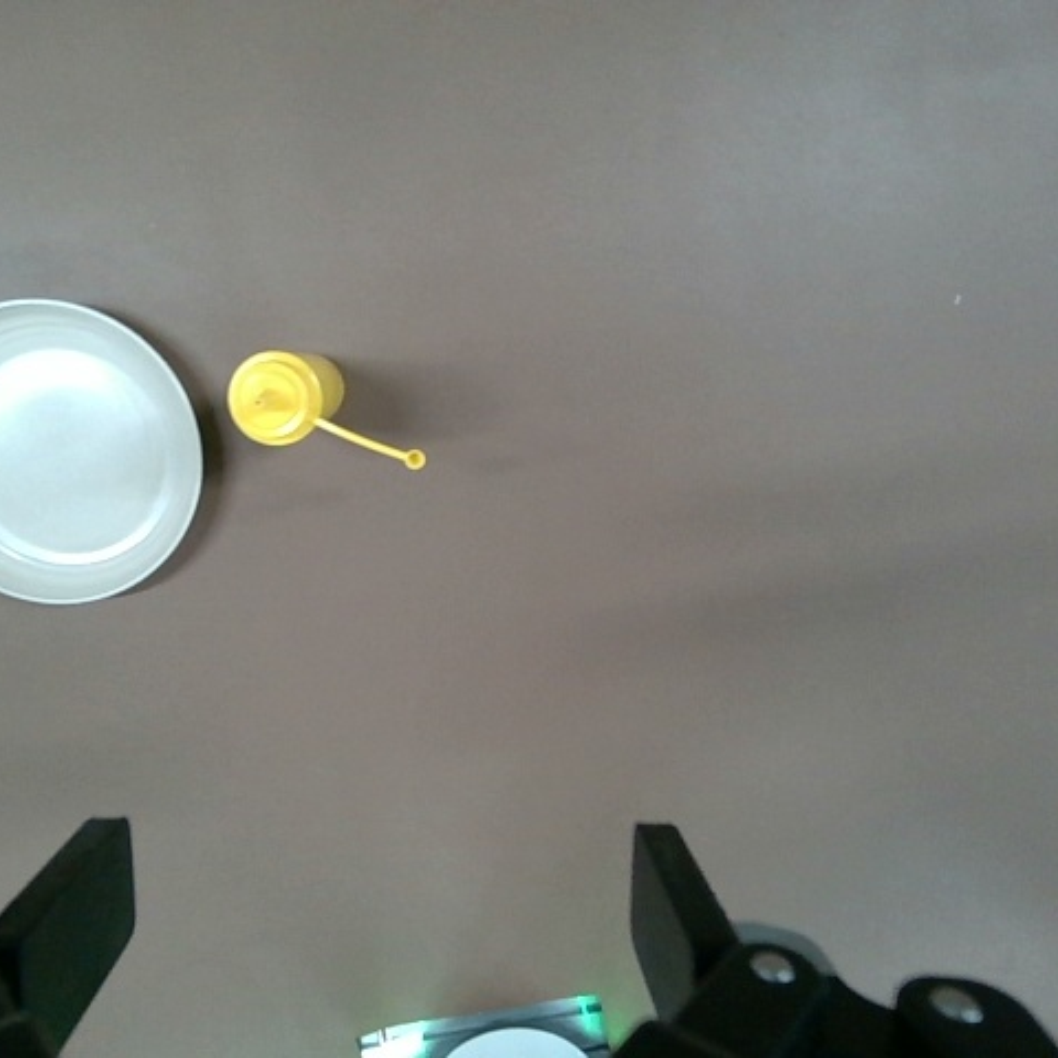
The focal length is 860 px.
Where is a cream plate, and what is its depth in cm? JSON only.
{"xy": [42, 435], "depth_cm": 56.4}
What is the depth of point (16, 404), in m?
0.558
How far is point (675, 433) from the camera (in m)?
0.583
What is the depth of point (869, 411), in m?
0.585
